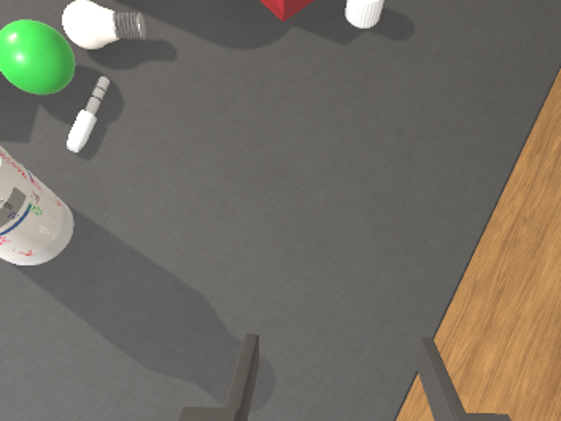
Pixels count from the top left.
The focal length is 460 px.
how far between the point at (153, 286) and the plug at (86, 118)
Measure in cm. 11.9 cm
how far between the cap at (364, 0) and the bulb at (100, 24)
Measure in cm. 17.9 cm
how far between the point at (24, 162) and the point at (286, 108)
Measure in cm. 17.3 cm
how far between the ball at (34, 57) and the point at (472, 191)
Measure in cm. 28.8 cm
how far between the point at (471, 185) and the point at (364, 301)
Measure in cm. 11.2 cm
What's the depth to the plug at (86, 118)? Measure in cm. 31.0 cm
